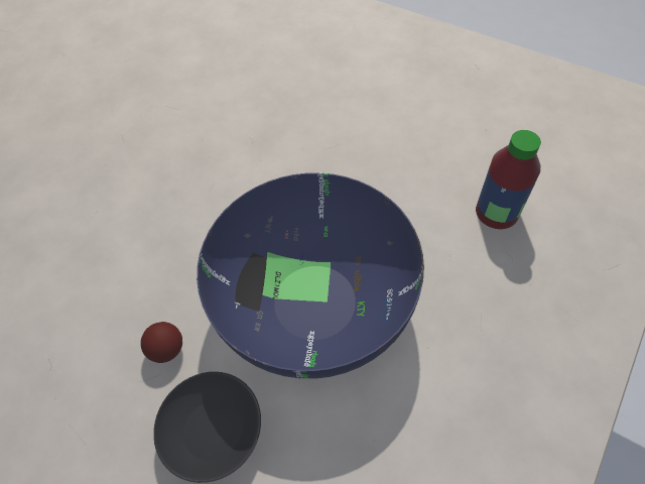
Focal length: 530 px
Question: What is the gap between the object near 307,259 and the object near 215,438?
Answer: 3 cm

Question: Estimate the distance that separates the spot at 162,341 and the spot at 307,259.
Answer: 19 cm

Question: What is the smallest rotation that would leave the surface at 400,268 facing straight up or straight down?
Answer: 55 deg

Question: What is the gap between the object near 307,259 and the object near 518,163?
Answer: 12 cm

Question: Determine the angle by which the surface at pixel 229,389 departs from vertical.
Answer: 50 deg

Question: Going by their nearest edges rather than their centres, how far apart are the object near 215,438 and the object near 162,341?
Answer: 3 cm

